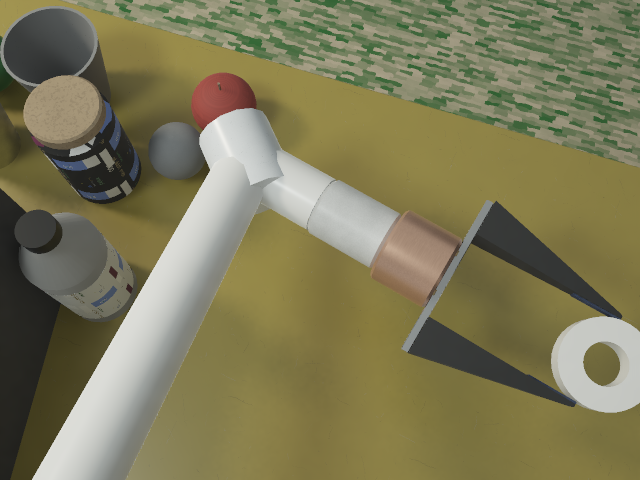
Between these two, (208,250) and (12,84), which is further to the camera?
(12,84)

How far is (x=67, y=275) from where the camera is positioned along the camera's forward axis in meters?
0.510

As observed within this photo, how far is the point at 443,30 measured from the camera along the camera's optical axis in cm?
177.1

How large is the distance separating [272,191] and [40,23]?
324mm

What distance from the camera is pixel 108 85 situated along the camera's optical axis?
688 mm

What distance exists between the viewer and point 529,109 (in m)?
1.691

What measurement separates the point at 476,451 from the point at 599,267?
21.7 cm

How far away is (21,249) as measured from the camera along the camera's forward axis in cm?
51.5

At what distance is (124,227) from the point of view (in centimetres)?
65.5

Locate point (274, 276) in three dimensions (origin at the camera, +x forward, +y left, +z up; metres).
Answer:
(0.639, 0.044, -0.035)

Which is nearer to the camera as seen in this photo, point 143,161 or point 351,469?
point 351,469

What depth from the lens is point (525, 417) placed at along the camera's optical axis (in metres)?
0.596

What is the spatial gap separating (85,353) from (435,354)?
0.331 meters

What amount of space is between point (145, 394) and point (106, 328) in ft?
0.834

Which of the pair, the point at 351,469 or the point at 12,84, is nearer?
the point at 351,469

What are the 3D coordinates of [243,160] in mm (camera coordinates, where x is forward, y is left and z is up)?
(503, 58, 61)

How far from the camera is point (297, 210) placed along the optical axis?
0.507 metres
